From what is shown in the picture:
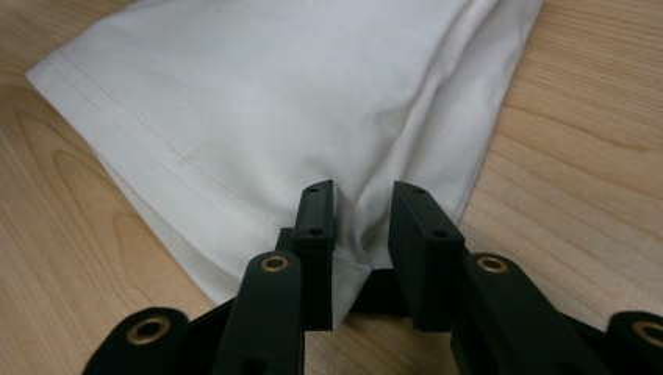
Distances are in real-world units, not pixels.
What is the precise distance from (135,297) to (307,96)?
0.322 ft

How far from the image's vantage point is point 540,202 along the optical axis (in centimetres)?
10.9

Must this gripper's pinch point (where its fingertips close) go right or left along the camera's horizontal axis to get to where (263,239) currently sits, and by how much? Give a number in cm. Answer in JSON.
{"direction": "left", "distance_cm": 2.9}

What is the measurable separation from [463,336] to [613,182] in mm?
82

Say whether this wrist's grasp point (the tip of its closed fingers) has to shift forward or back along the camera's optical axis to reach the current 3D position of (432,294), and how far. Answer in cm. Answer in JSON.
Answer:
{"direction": "back", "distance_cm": 4.0}

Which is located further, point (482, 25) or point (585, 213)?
point (482, 25)

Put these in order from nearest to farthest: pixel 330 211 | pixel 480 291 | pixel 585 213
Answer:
pixel 480 291 → pixel 330 211 → pixel 585 213

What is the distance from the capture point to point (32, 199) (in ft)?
0.503

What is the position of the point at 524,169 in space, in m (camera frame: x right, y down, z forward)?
(0.066, -0.006, 0.116)

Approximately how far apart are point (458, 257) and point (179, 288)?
9.3 cm

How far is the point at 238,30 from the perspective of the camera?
170mm

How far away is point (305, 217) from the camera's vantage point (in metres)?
0.080

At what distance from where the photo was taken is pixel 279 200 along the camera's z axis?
11.0cm

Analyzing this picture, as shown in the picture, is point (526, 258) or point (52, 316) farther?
point (52, 316)

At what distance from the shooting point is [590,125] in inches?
4.67

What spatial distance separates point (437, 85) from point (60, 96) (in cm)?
18.9

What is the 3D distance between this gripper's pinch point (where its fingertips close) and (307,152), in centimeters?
2.6

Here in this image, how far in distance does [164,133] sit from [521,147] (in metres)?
0.142

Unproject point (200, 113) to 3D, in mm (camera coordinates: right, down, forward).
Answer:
(-56, -32, 147)

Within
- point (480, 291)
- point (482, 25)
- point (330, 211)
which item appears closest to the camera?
point (480, 291)

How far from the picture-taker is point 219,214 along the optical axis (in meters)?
0.113

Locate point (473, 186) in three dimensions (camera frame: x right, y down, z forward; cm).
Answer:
(4.5, 0.0, 10.7)

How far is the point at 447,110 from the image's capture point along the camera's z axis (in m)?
0.116

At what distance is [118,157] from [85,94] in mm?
56

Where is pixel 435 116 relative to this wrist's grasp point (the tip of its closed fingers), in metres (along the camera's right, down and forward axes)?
(0.027, -0.031, 0.003)

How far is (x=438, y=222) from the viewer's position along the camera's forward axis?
2.96 inches

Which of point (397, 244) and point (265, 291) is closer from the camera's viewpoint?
point (265, 291)
